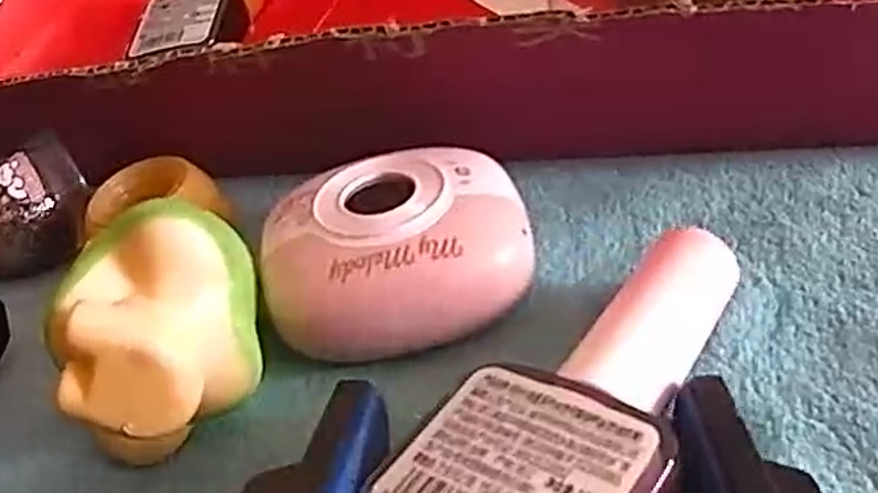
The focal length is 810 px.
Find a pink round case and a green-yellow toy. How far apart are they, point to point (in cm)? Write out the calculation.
Pink round case: pixel (394, 253), depth ~ 13.3 cm
Green-yellow toy: pixel (152, 324), depth ~ 11.3 cm
Gap across the image ~ 3.7 cm
Depth gap = 13.3 - 11.3 = 2.0 cm
Total distance = sqrt(gap across the image**2 + depth gap**2) = sqrt(3.7**2 + 2.0**2) = 4.2 cm
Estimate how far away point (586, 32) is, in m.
0.156
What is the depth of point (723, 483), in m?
0.088
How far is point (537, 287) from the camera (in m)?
0.153
